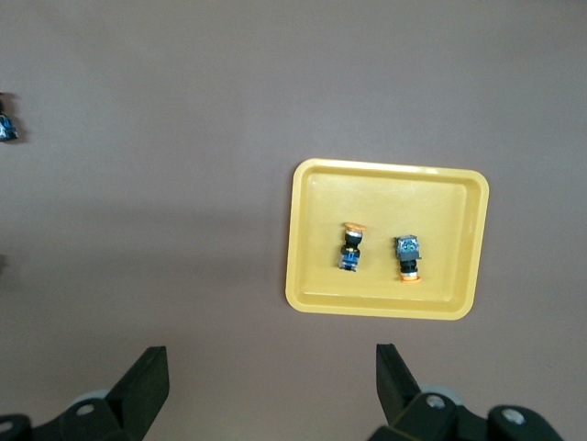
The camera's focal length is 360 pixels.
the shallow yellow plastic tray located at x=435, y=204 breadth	32.9 centimeters
